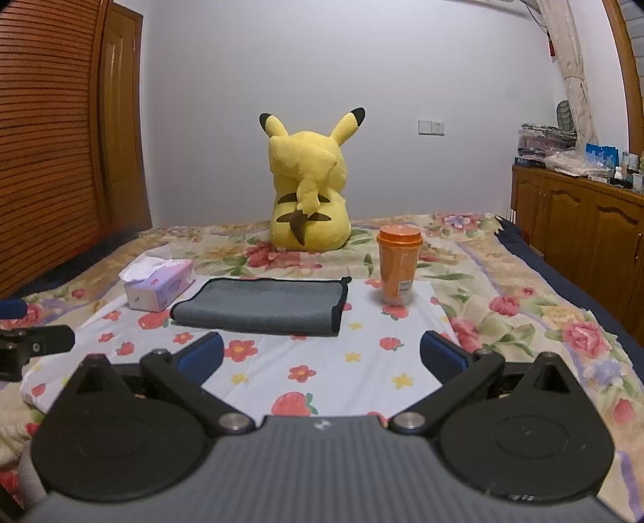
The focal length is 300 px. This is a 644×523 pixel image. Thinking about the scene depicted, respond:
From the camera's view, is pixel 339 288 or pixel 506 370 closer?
pixel 506 370

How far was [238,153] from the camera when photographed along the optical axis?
5.905ft

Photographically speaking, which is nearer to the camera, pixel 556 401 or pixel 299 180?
pixel 556 401

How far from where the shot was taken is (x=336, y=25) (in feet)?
4.727

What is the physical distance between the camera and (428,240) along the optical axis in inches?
36.89

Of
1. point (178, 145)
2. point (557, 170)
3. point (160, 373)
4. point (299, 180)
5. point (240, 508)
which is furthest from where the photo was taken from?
point (178, 145)

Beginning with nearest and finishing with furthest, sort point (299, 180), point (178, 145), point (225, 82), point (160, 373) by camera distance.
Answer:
point (160, 373), point (299, 180), point (225, 82), point (178, 145)

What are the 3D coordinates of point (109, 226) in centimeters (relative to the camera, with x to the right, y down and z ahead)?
(-86.0, -15.2, 95.9)

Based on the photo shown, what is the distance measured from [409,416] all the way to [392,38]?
2.058 m

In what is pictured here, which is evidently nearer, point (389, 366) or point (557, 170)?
point (389, 366)

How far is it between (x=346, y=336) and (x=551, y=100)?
2.245 metres

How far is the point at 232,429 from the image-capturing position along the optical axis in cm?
5.3

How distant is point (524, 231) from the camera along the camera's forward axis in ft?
3.269

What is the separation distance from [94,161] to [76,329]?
76.0 centimetres

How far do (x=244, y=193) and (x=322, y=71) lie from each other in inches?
37.50

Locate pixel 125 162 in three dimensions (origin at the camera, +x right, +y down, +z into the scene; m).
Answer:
(-1.370, -0.699, 1.630)

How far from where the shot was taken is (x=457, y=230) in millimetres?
1007

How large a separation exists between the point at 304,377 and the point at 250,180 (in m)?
1.707

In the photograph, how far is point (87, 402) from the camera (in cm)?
4.9

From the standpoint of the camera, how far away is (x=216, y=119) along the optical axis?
1.717 metres

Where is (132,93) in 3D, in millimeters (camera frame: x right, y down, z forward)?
(-1380, -1220, 1540)

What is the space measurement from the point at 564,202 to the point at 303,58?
172.7cm

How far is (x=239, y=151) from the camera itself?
179.4cm
